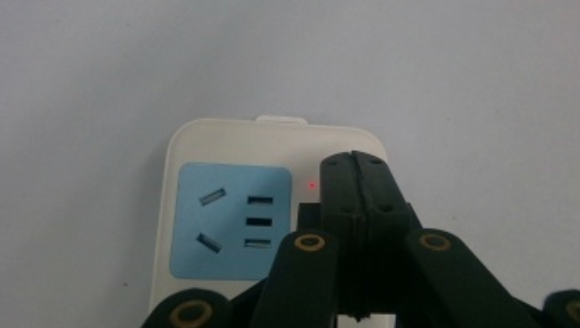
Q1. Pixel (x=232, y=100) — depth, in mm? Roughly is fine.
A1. 150 millimetres.

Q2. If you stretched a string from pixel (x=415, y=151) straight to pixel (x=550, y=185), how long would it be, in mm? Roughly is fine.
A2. 62 millimetres.

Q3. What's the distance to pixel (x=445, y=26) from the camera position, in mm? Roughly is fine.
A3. 159 millimetres.

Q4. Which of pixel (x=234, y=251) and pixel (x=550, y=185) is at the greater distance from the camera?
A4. Pixel (x=550, y=185).

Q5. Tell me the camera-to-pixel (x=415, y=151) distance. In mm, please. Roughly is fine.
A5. 150 millimetres.

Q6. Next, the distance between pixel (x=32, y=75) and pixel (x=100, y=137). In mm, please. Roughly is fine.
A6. 36 millimetres.

